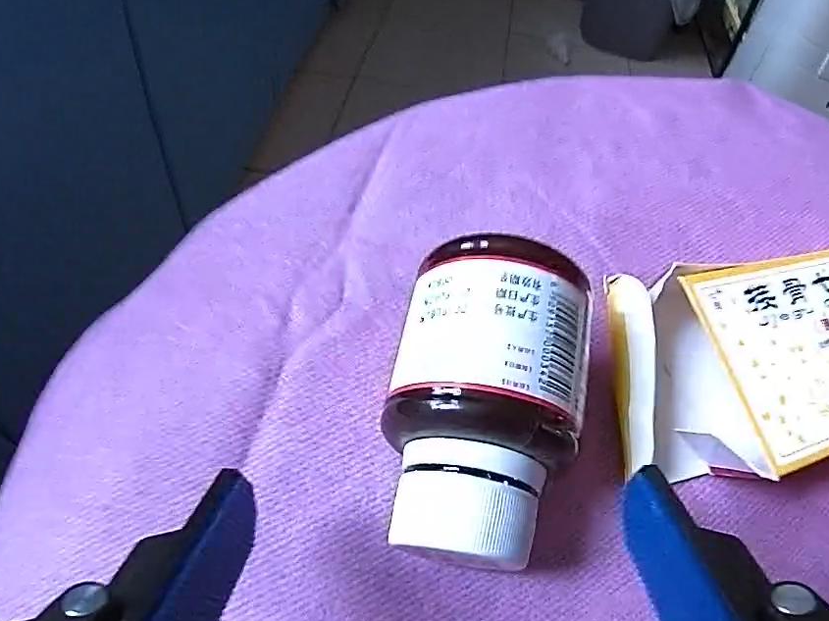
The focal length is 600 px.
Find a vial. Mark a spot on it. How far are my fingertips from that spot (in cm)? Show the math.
Where the fingertips would meet: pixel (440, 489), depth ~ 13.1 cm
Vial: pixel (488, 392), depth ~ 11.3 cm
Ahead = object depth - fingertip depth = 11.3 - 13.1 = -1.8 cm
Right of the fingertips ~ 0.9 cm
Down from the fingertips ~ -2.3 cm
Straight-line distance = sqrt(ahead**2 + right**2 + down**2) = sqrt((-1.8)**2 + 0.9**2 + (-2.3)**2) = 3.1 cm
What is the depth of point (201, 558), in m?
0.08
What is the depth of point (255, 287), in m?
0.17
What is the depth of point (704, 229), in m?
0.19
